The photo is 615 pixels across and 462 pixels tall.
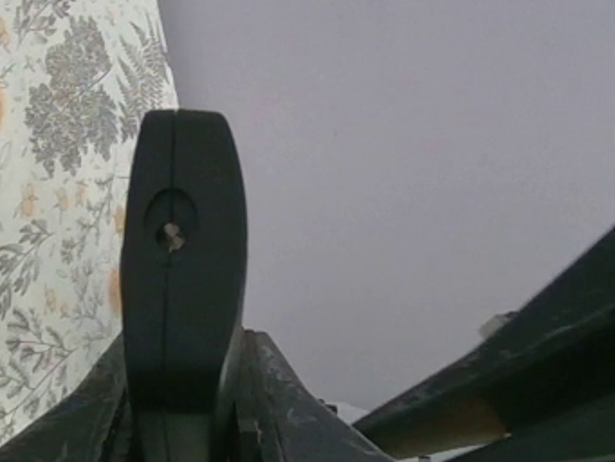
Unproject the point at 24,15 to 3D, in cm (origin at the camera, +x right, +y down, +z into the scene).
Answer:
(-17.7, -13.4, 46.6)

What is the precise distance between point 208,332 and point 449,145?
2.324ft

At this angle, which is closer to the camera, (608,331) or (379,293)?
(608,331)

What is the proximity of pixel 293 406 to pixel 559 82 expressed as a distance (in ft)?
2.269

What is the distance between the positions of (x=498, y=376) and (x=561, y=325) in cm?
1.9

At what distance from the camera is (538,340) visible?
0.613 feet

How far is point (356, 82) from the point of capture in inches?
29.74

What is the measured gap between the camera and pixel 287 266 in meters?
0.853

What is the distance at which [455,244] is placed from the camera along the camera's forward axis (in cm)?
81.7

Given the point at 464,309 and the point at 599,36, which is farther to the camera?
the point at 464,309

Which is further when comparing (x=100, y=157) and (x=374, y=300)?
(x=374, y=300)

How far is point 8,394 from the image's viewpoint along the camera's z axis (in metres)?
0.416

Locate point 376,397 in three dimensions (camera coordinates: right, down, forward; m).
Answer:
(0.076, 0.194, 0.913)

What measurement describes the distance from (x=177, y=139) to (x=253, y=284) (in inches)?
30.84

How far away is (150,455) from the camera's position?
0.095 m

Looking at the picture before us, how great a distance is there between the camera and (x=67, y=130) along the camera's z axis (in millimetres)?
515

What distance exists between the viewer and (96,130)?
1.834ft

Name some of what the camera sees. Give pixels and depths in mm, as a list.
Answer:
- remote (181,230): 86 mm
